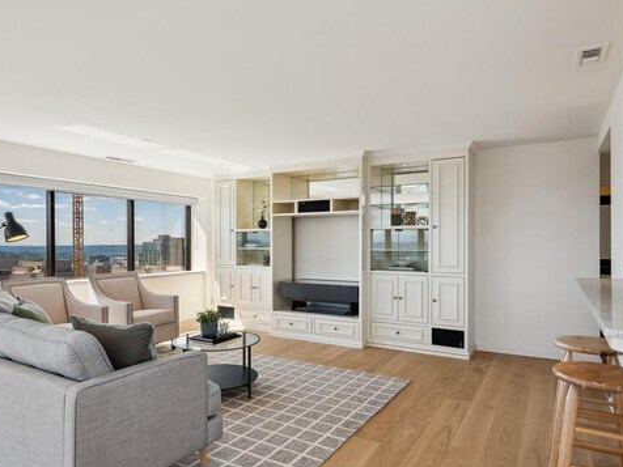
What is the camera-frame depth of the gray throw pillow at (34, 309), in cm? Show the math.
Opposite edges: (12, 311), (52, 323)
Physical span across the line of sight: about 26.7 cm
Apparent span = sqrt((52 - 12)^2 + (323 - 311)^2) = 42 px
Focal length: about 420 px
Distance from the camera = focal length * physical span / apparent span = 420 * 26.7 / 42 = 267.0 cm
